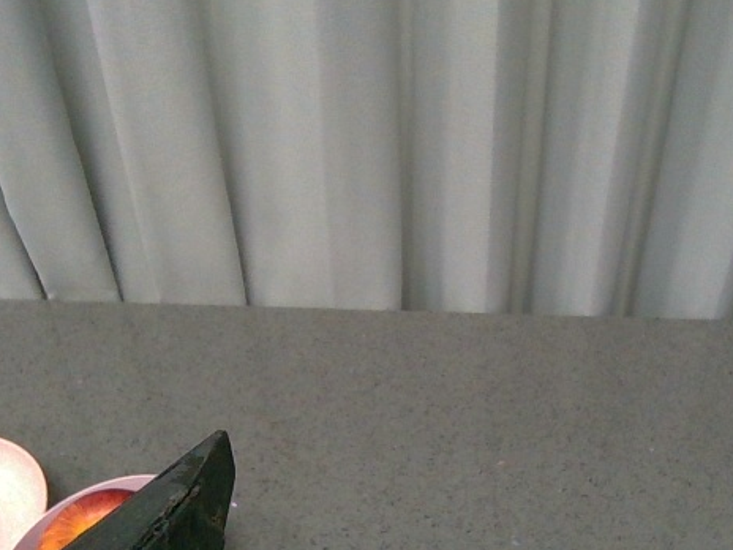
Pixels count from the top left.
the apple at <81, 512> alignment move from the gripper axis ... Left by 8.8 inches; down by 9.2 inches.
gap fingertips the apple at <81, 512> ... 14.8 inches.
